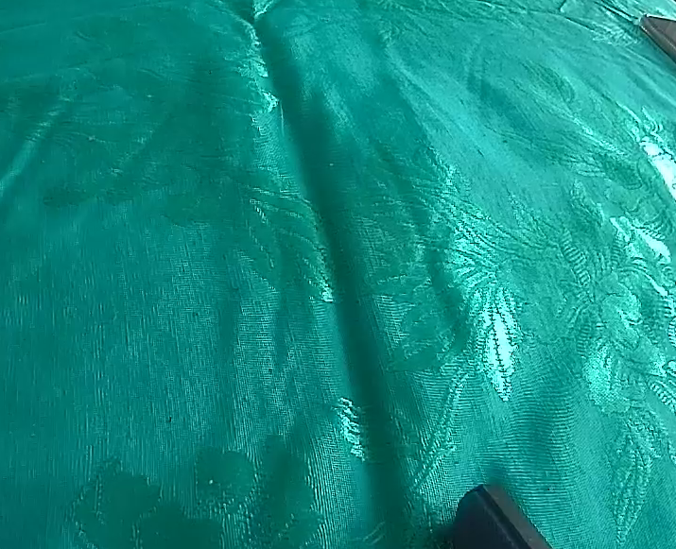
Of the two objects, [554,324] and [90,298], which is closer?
[90,298]

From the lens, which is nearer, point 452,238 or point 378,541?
point 378,541

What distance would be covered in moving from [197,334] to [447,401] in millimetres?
60

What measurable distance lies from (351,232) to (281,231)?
19 mm

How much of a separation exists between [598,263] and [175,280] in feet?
0.411

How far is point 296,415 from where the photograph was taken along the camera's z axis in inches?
4.76

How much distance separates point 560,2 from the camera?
12.00 inches

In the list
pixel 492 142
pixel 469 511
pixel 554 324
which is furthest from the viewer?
pixel 492 142

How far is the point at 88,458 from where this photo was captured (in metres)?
0.106

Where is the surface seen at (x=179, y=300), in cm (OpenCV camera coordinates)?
(-3.7, 0.6, 13.3)

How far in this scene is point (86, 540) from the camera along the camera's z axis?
3.76 inches

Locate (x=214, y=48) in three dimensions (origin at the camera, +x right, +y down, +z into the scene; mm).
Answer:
(-43, -86, 205)

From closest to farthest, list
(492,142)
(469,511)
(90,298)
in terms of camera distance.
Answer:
(469,511) → (90,298) → (492,142)

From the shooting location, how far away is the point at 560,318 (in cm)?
15.2

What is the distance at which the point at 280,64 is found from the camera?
203 millimetres

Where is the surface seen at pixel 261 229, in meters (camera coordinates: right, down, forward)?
(-0.020, -0.012, 0.152)

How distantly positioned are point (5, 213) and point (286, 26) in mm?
137

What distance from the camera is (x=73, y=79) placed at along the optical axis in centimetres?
18.3

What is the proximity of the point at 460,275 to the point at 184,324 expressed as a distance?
0.239 ft

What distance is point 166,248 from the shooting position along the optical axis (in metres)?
0.142

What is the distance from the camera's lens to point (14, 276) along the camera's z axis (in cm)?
12.9

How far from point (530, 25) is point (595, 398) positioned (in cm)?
20.9
